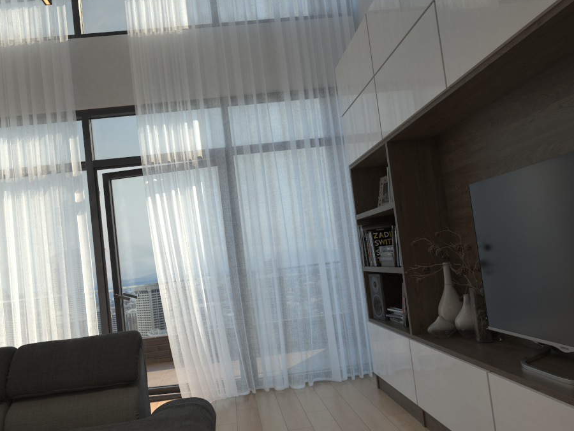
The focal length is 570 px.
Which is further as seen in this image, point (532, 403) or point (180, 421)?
point (180, 421)

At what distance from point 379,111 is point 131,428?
220 cm

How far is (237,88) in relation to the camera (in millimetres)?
4675

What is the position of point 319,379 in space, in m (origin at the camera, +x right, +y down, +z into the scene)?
(0.27, 1.35, 4.67)

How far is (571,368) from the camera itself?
2.15 m

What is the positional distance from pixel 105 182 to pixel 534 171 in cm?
376

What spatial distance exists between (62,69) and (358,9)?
2547 millimetres

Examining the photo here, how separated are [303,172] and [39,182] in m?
2.13

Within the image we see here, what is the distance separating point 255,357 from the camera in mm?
4645

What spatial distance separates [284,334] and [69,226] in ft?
6.33

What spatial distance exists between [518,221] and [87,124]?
3671 millimetres

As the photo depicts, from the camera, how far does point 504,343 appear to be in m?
2.77

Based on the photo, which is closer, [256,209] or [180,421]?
[180,421]

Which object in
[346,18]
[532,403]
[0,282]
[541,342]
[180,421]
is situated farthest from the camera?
[346,18]

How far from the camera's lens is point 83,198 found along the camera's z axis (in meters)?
4.50

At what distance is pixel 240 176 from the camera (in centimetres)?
473

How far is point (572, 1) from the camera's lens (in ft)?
5.18

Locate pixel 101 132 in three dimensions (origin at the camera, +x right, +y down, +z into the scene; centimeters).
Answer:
(-160, -72, 484)

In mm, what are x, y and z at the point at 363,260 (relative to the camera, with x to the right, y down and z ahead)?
(571, 335, 4261)

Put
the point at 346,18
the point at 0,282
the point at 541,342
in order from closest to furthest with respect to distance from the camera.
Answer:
the point at 541,342
the point at 0,282
the point at 346,18

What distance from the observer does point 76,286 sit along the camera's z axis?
174 inches

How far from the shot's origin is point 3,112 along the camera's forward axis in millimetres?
4475

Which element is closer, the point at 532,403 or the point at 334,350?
the point at 532,403
